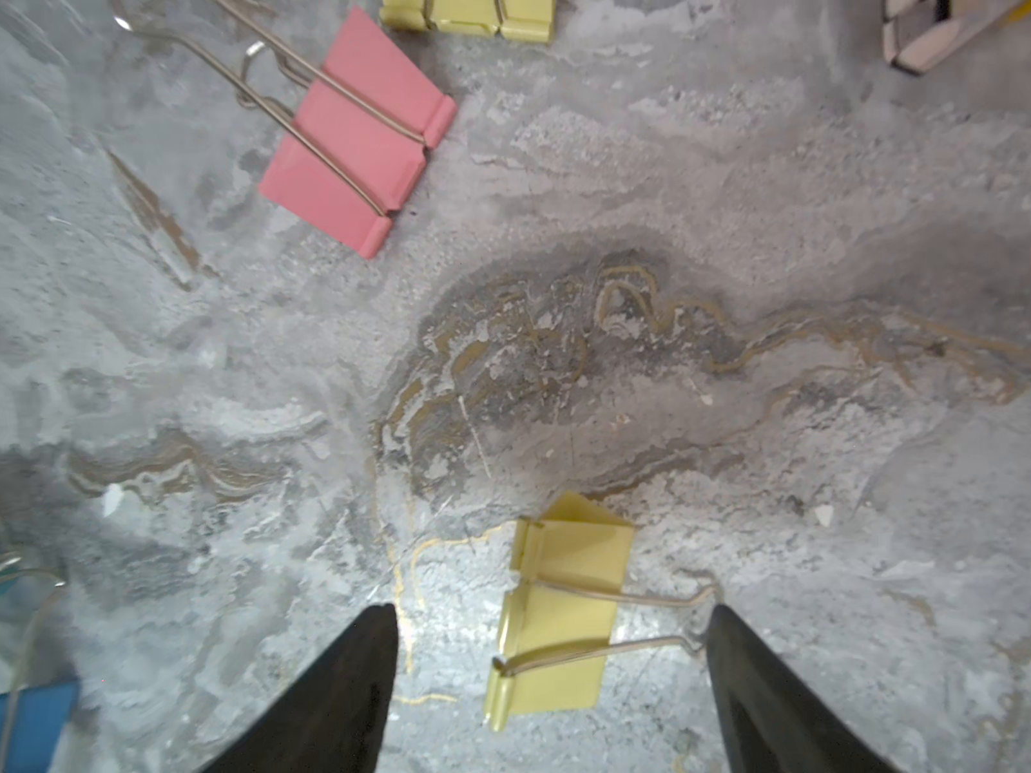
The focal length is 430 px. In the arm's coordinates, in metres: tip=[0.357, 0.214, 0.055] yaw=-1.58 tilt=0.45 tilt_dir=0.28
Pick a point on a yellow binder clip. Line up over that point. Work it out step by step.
Yellow binder clip: pixel (569, 549)
Going straight down, the gripper lands at: (562, 590)
Gap right in the picture ≈ 0.001 m
Gap up in the picture ≈ 0.009 m
Picture right, in the arm's axes = (cos(yaw), sin(yaw)) = (cos(-1.58), sin(-1.58)) = (-0.009, -1.000)
Picture up, in the arm's axes = (-sin(yaw), cos(yaw)) = (1.000, -0.009)
Move = gap right * picture right + gap up * picture up = 0.001 * (-0.009, -1.000) + 0.009 * (1.000, -0.009) = (0.009, -0.001) m
New position = tip + move = (0.357, 0.214) + (0.009, -0.001) = (0.366, 0.213) m
Length of the move = sqrt(0.009^2 + (-0.001)^2) = 0.009 m
Already lined up (within 0.02 m)? 0.009 < 0.02, so yes
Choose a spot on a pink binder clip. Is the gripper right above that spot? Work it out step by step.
Pink binder clip: pixel (346, 167)
Going straight down, the gripper lands at: (562, 590)
Gap right in the picture ≈ -0.062 m
Gap up in the picture ≈ 0.104 m
Picture right, in the arm's axes = (cos(yaw), sin(yaw)) = (cos(-1.58), sin(-1.58)) = (-0.009, -1.000)
Picture up, in the arm's axes = (-sin(yaw), cos(yaw)) = (1.000, -0.009)
Move = gap right * picture right + gap up * picture up = -0.062 * (-0.009, -1.000) + 0.104 * (1.000, -0.009) = (0.105, 0.061) m
New position = tip + move = (0.357, 0.214) + (0.105, 0.061) = (0.462, 0.275) m
Length of the move = sqrt(0.105^2 + 0.061^2) = 0.121 m
Lined up (within 0.02 m)? 0.121 >= 0.02, so no
